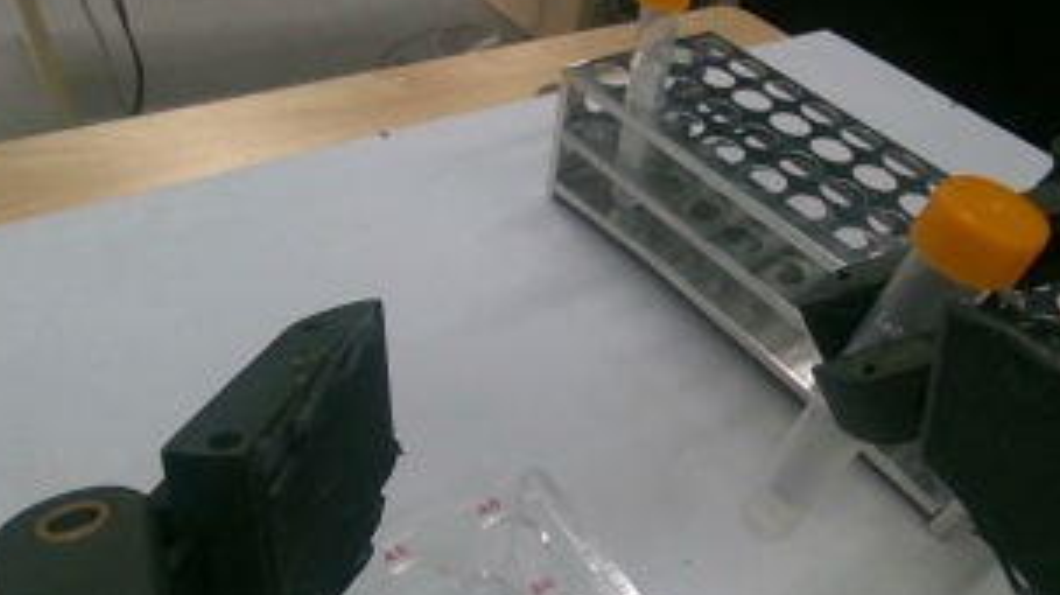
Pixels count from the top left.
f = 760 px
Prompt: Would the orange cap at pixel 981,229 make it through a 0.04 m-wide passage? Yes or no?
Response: Yes

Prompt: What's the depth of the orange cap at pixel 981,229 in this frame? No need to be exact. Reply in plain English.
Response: About 0.13 m.

